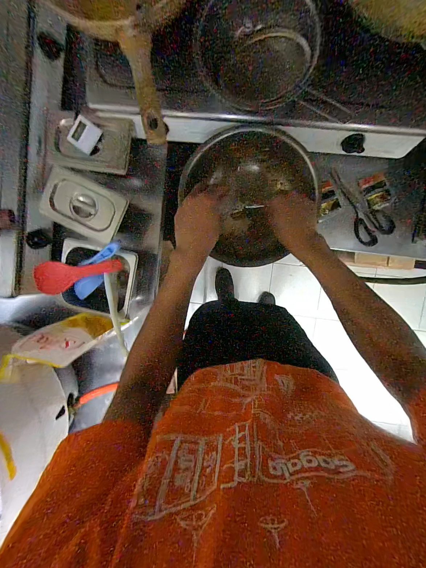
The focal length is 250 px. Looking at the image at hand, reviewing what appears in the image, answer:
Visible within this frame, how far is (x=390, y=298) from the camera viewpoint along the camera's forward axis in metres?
1.434

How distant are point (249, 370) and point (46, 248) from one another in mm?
602

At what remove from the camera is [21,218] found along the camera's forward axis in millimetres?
562

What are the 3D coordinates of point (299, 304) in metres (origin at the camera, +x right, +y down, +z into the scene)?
(0.484, 0.117, 1.381)

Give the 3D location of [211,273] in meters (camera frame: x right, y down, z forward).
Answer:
(-0.011, -0.062, 1.418)

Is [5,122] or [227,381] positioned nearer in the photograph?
[227,381]

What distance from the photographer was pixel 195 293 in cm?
140.8

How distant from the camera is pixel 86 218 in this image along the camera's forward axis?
21.39 inches

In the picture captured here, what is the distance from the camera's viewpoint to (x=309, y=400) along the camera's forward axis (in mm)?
328

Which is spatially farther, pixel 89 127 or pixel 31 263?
pixel 31 263

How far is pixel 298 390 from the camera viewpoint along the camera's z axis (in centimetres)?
34.0

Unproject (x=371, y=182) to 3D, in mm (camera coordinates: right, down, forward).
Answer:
(371, -237, 578)

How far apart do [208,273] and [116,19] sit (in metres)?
1.077

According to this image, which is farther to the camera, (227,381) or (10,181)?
(10,181)

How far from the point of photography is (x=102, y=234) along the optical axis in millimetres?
546

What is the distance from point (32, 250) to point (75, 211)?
178 millimetres

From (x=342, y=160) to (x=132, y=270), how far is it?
0.543 metres

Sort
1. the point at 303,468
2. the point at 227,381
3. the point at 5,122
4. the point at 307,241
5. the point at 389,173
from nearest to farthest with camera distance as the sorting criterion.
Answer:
the point at 303,468, the point at 227,381, the point at 307,241, the point at 5,122, the point at 389,173

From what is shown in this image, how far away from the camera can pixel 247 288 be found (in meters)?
1.417

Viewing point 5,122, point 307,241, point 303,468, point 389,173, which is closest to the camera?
point 303,468

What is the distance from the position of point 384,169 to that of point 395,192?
59 millimetres

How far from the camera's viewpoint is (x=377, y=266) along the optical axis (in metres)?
0.987

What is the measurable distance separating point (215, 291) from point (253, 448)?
3.965ft
